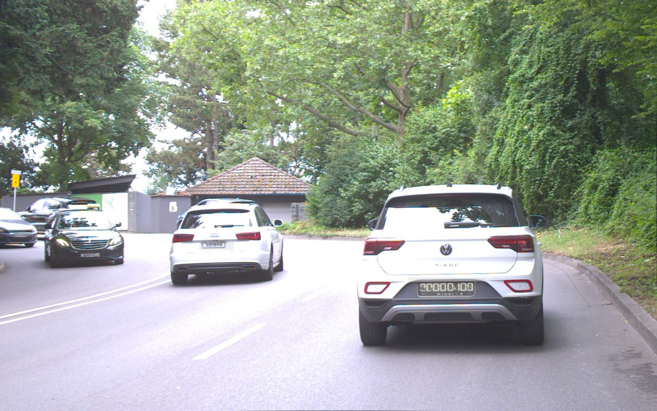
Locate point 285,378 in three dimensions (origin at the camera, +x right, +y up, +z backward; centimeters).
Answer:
(-33, -143, -951)

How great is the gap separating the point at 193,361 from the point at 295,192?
47.5m

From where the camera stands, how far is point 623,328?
1249 cm

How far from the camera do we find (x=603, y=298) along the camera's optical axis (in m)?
15.8

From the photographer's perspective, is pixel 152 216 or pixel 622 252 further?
pixel 152 216

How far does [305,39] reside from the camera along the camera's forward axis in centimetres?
4229

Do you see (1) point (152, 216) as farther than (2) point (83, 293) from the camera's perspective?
Yes

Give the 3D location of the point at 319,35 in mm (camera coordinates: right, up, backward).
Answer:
(-238, 5989, -42571)

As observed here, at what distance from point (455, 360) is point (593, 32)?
20.3 m

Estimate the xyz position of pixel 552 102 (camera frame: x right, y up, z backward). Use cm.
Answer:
(579, 250, -3003)

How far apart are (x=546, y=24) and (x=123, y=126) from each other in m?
37.2

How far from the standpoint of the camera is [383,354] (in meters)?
10.9

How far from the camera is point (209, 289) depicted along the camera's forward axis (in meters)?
20.0

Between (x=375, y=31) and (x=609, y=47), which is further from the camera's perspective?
(x=375, y=31)

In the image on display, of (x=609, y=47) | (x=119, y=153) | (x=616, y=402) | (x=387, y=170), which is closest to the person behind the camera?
(x=616, y=402)

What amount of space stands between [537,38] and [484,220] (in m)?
21.3

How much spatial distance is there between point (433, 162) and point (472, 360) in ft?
97.8

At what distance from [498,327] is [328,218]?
36.1 meters

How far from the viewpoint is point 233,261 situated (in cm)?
2016

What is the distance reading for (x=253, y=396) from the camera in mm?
8697

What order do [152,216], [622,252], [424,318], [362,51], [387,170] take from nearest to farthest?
1. [424,318]
2. [622,252]
3. [387,170]
4. [362,51]
5. [152,216]

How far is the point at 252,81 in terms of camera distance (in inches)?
1872

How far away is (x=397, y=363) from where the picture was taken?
1034 cm
